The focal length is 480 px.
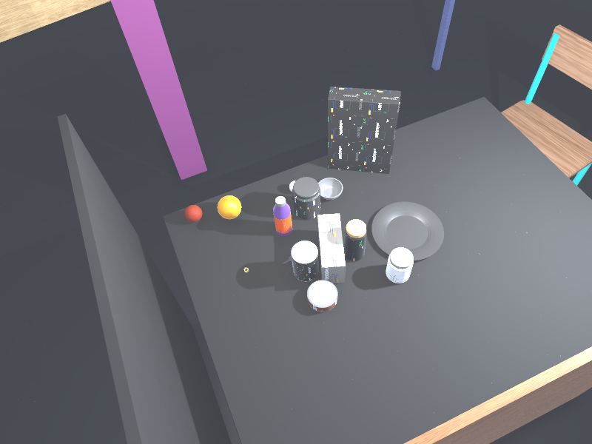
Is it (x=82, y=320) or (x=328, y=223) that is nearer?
(x=328, y=223)

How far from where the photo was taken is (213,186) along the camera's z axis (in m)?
2.679

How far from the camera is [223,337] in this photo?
1.293 metres

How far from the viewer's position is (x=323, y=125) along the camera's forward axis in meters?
2.909

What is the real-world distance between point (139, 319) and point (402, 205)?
2.793ft

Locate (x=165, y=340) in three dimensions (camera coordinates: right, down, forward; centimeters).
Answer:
(-35.4, 32.0, 129.5)

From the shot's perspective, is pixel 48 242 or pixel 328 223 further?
pixel 48 242

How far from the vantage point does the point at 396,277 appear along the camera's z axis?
4.339 ft

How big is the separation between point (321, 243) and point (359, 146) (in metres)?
0.367

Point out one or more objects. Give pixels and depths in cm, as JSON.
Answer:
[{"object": "can", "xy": [322, 295], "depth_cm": 130.8}, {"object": "bowl", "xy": [330, 188], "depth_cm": 156.2}, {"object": "bottle", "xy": [282, 217], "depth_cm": 138.8}, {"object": "ball", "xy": [193, 213], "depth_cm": 147.8}]

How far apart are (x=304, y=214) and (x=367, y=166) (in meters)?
0.283

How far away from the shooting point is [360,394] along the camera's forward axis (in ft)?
3.893

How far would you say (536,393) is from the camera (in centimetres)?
94.1

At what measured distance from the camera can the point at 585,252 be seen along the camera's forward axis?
137.7 centimetres

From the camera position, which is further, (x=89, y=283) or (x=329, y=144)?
(x=89, y=283)

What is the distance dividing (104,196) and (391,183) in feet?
2.871

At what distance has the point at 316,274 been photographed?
1370 millimetres

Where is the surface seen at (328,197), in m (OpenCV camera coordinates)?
(0.102, -0.076, 1.506)
